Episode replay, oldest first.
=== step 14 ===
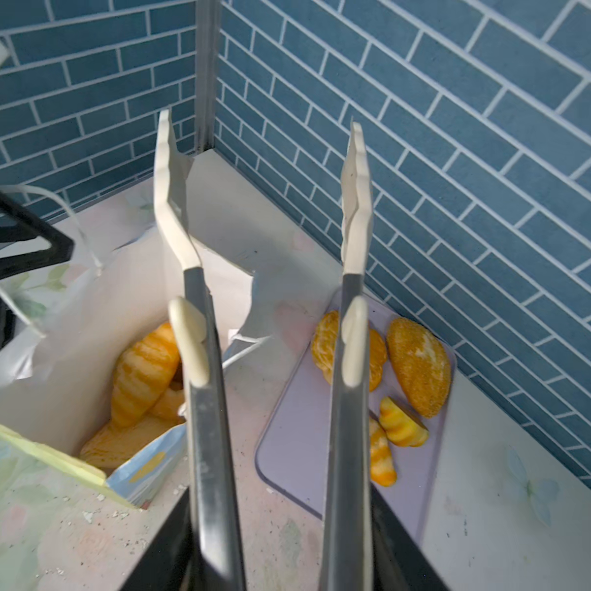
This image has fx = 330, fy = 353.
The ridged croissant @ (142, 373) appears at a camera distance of 0.387 m.
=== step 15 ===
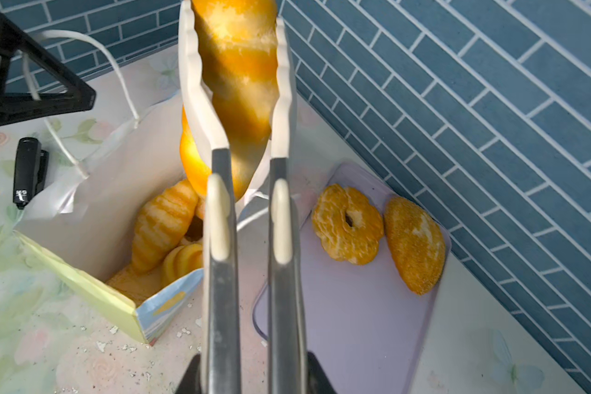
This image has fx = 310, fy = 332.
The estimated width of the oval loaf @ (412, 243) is 0.090 m.
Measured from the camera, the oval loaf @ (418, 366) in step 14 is 0.560 m away.
